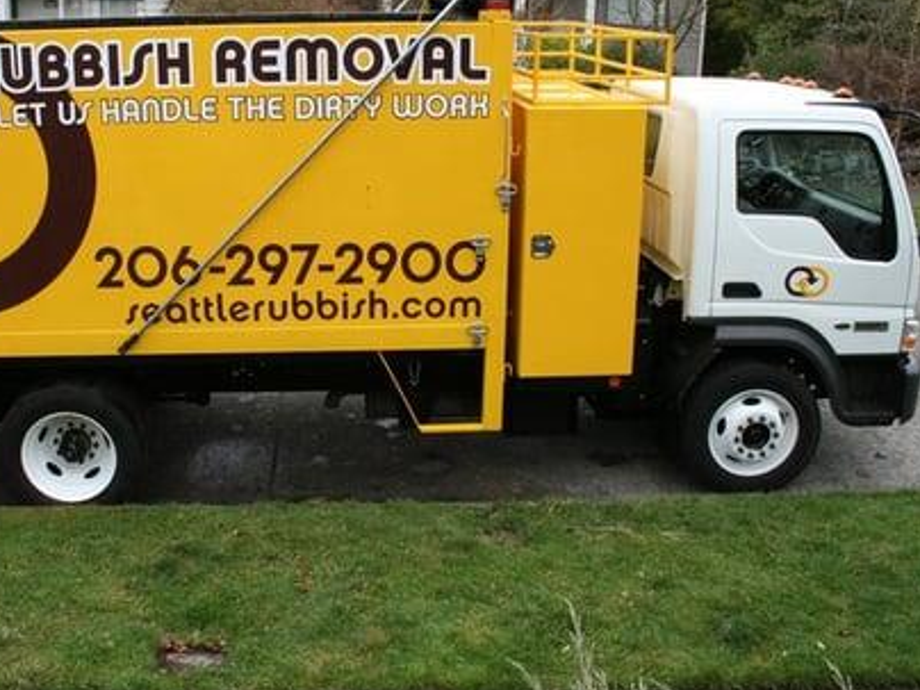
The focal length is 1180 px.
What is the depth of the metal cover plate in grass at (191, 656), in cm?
478.1
